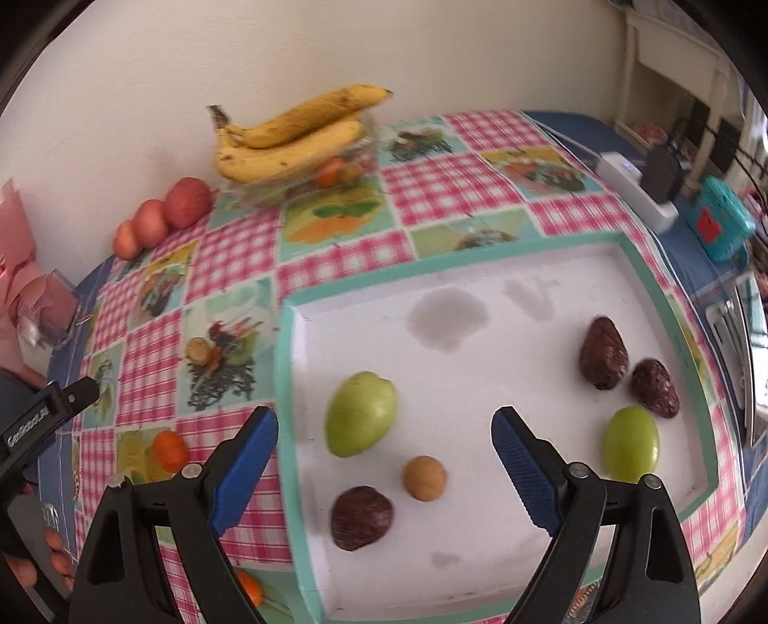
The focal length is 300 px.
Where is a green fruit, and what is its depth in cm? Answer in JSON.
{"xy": [361, 410], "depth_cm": 15.3}
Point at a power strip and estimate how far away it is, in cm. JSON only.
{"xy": [612, 172], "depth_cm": 23.3}
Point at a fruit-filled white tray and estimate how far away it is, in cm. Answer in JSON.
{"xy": [473, 332], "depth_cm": 19.9}
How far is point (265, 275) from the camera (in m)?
0.260
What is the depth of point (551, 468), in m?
0.067
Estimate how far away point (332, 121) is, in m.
0.271
